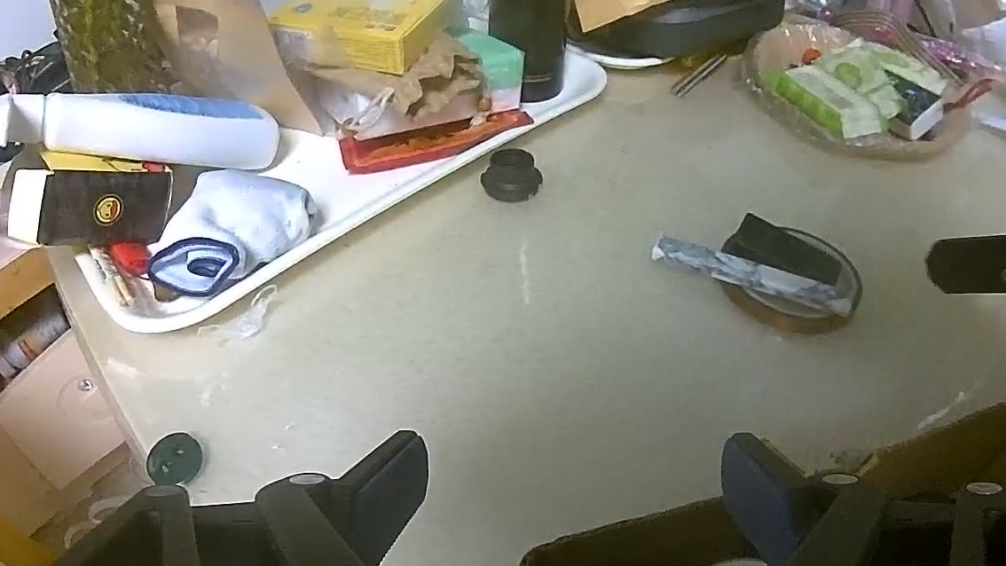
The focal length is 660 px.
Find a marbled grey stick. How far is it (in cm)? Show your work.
Location: (756, 277)
Edge pixels: (655, 247), (851, 306)
Size in the image = √((851 − 655)² + (306 − 247)²) = 205 px
Real size ≈ 11.8 cm
Distance = focal length × real size ÷ size in the image = 660 × 11.8 ÷ 205 = 38.0 cm
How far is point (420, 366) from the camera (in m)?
0.326
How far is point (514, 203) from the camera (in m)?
0.427
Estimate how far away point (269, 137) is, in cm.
41.1
